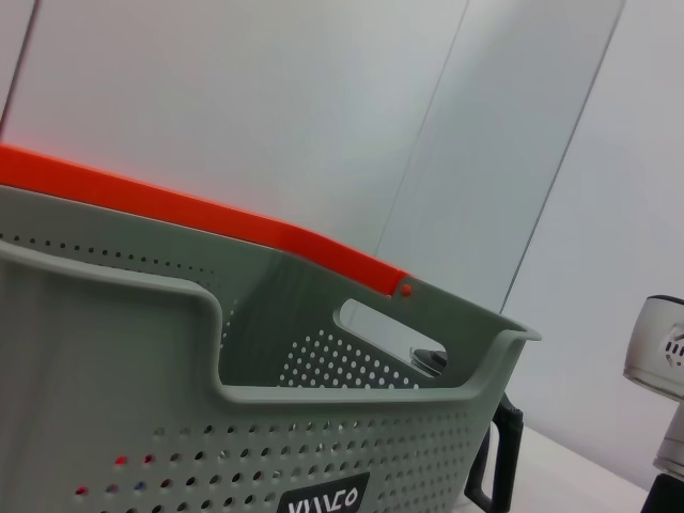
From where the picture was taken, the spot at pixel column 415, row 441 is about 33.5 centimeters away.
From where the picture was taken, the spot at pixel column 332, row 379 is about 52.2 centimeters away.
From where the picture was taken, the spot at pixel column 231, row 197 is about 52.7 centimeters away.
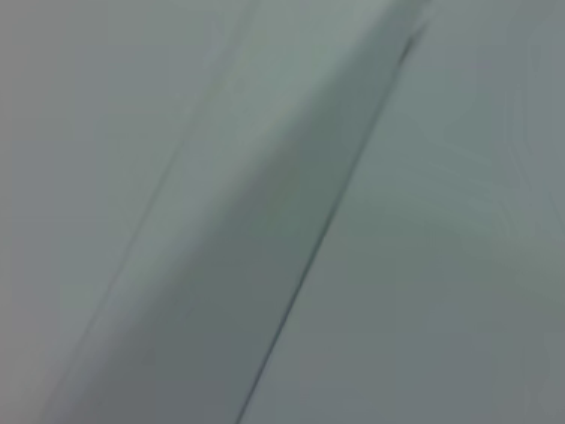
From where the picture was taken, the spot at pixel column 351, row 421 is about 87.2 centimeters away.
From where the picture was taken, the spot at pixel column 469, row 373 is about 86.6 centimeters away.
From where the picture was taken, the spot at pixel column 360, row 312 is about 89.7 centimeters away.
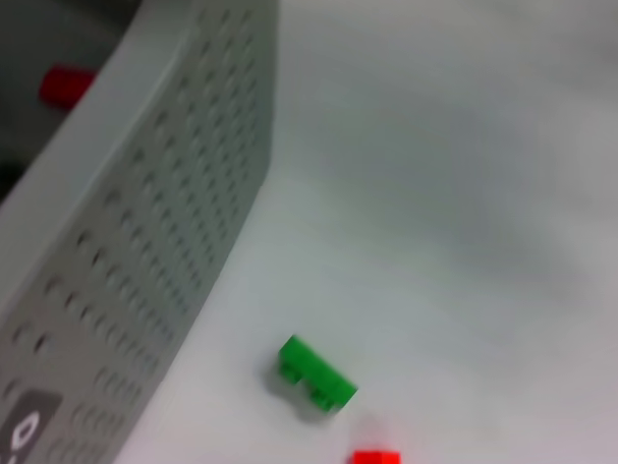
From where the picture was taken, the spot at pixel column 148, row 224 is about 14.8 centimeters away.
From where the picture was taken, the spot at pixel column 157, row 395 is about 23.8 centimeters away.
From where the picture was taken, the spot at pixel column 409, row 356 is about 24.9 centimeters away.
